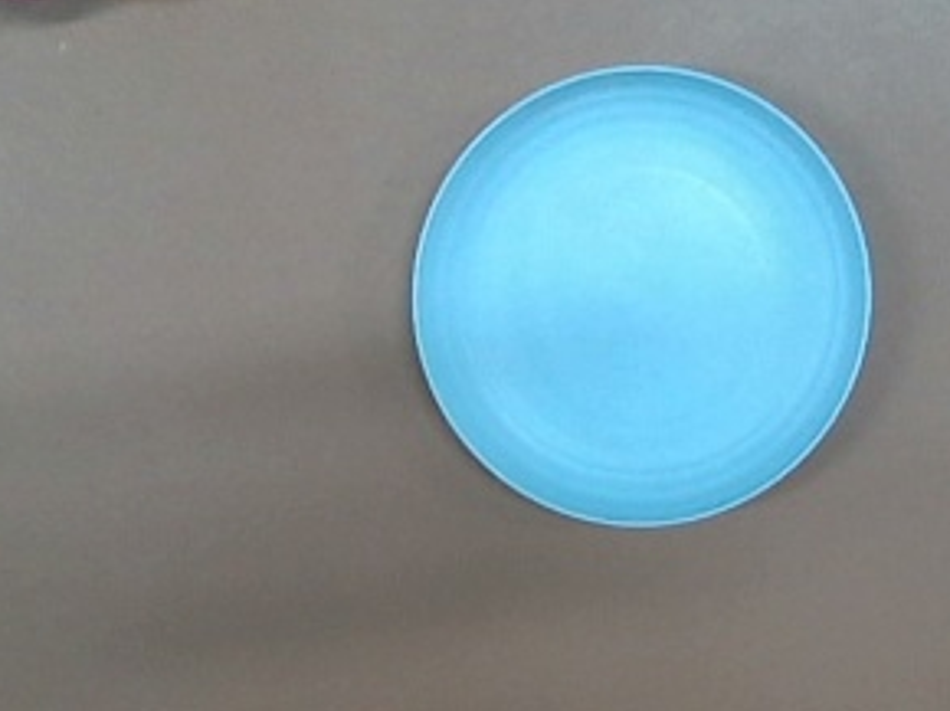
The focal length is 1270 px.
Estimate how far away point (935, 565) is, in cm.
59.0
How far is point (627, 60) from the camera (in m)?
0.54
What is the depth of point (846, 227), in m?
0.54
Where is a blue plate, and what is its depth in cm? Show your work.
Position in the image: (643, 283)
Edge pixels: (414, 298), (869, 298)
Apparent size = 869 - 414 = 455 px
True size ≈ 19.9 cm
Depth = focal length · true size / apparent size = 1270 · 19.9 / 455 = 55.5 cm
